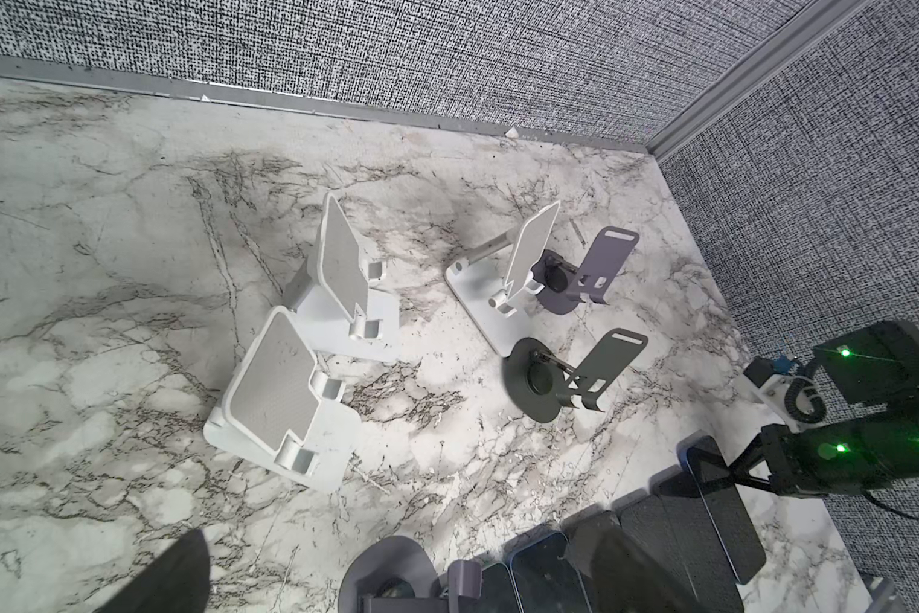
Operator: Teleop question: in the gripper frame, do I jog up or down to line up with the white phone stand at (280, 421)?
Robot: Down.
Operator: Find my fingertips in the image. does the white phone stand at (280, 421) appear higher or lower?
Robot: Higher.
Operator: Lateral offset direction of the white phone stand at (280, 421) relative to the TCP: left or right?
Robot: Left.
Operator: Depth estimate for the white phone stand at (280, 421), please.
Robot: 0.246 m.
